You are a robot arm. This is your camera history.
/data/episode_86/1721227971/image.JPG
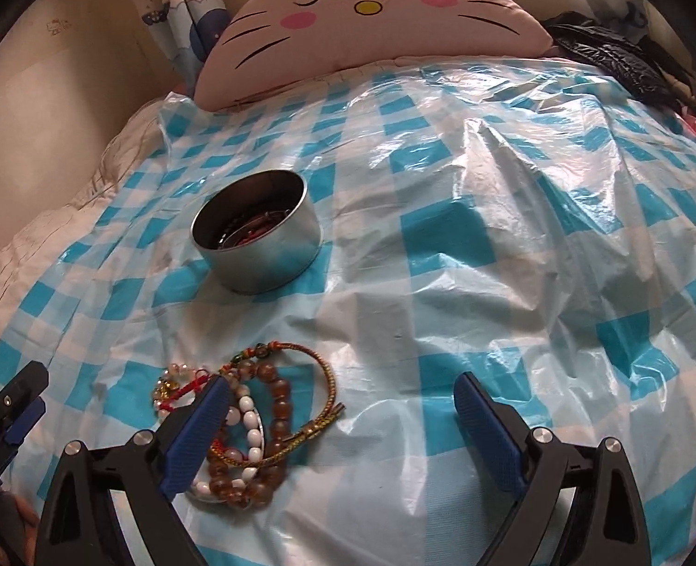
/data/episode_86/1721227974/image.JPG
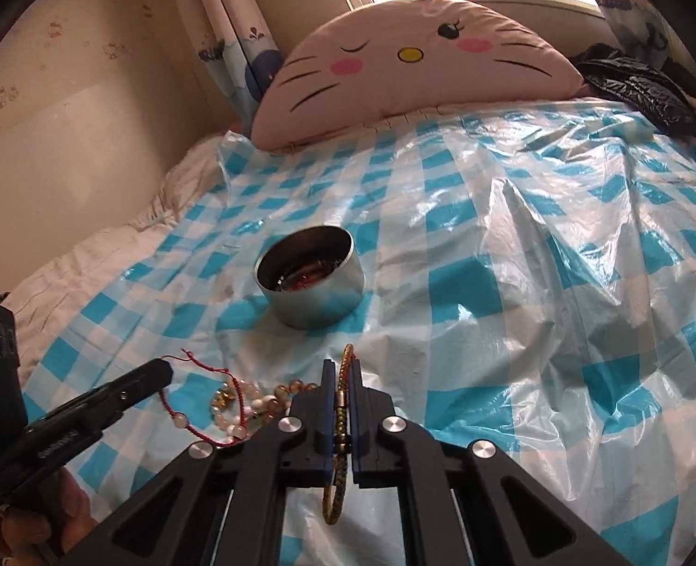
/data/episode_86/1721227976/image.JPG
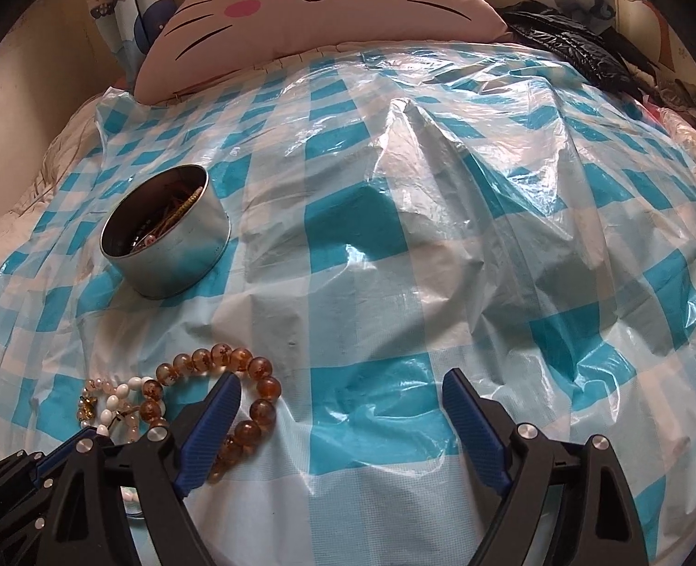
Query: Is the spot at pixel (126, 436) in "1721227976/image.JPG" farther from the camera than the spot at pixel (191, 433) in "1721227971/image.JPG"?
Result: Yes
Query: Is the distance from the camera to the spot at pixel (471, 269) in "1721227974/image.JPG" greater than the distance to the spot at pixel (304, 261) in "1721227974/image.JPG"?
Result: No
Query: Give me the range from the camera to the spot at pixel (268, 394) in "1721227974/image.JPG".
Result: 20.6cm
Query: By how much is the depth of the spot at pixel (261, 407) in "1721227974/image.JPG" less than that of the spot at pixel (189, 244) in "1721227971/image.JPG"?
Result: 7.4cm
